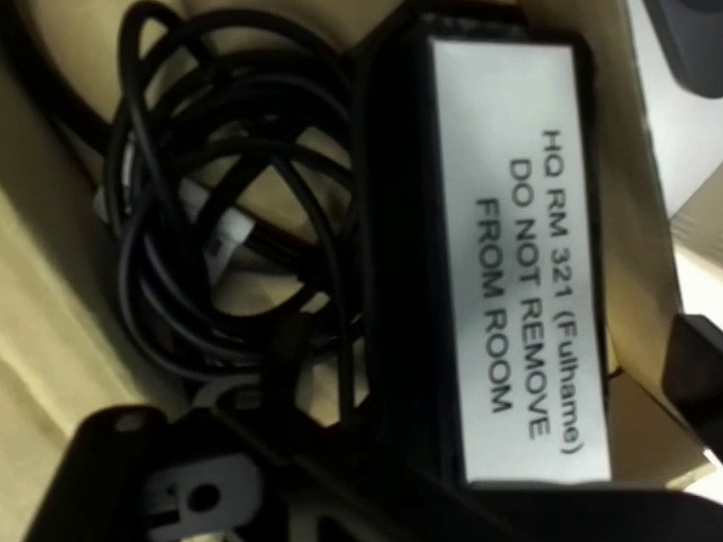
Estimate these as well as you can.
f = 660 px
Please report the distance between the lens and the spot at pixel x=196, y=85.
=> 0.145 m from the camera.
In this picture, how far from the camera is the spot at pixel x=328, y=151?
=> Depth: 0.163 m.
I'd like the distance from the camera to the spot at pixel x=133, y=374.
=> About 0.131 m.
i need the depth for the spot at pixel x=175, y=35
=> 0.139 m, roughly.
Depth reading at the spot at pixel x=450, y=190?
=> Depth: 0.128 m.
Estimate the camera's range to the spot at pixel x=238, y=85.
=> Depth: 0.146 m.
